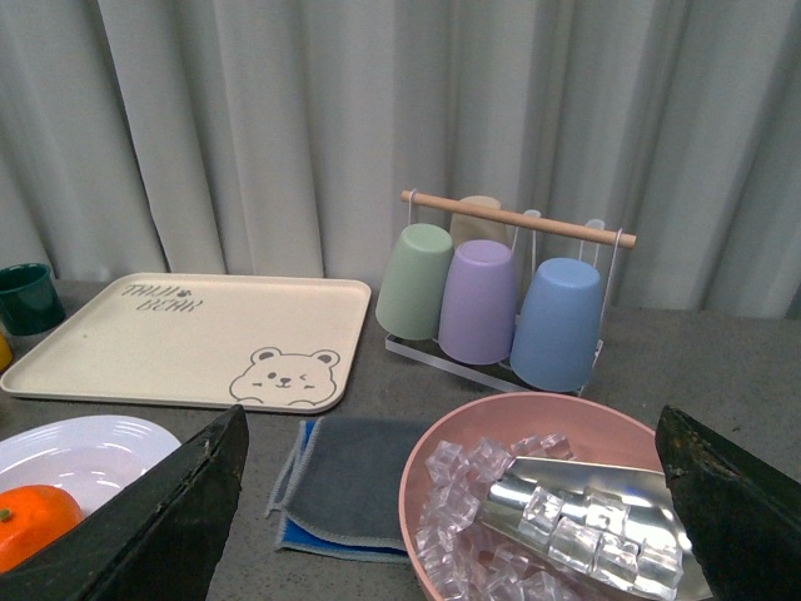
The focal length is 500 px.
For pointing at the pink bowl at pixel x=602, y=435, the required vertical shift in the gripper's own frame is down.
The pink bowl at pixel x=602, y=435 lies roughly 31.8 cm from the fingertips.
